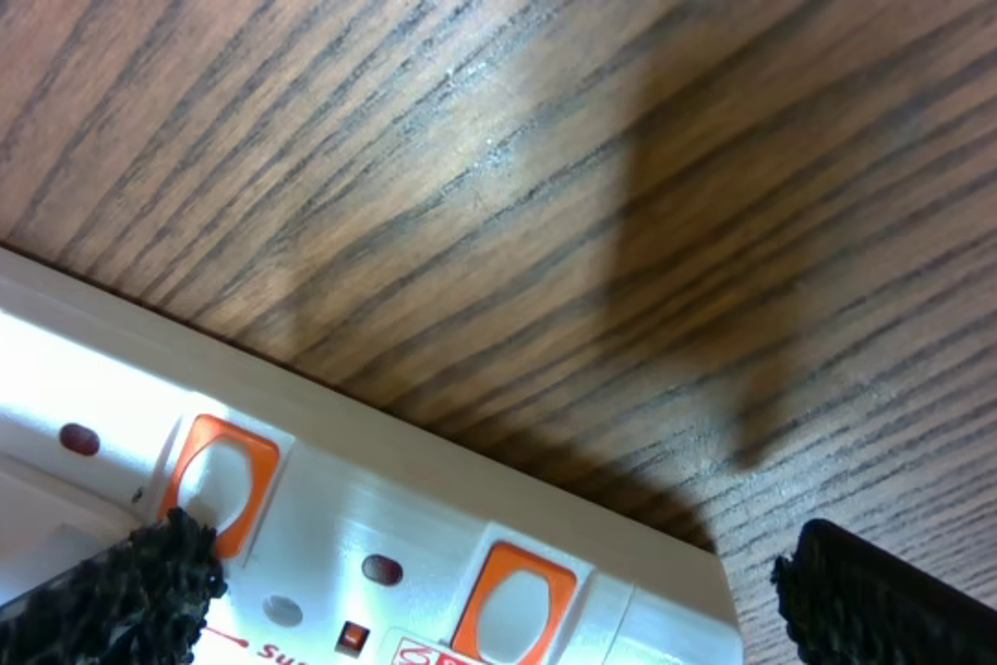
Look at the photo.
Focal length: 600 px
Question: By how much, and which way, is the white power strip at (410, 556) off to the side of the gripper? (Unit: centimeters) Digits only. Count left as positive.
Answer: 1.6

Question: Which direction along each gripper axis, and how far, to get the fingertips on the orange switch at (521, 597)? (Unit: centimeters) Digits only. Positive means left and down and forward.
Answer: [-0.3, 1.1, 0.0]

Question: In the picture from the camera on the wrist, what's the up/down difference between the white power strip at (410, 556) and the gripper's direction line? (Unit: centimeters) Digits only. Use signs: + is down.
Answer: 0.4

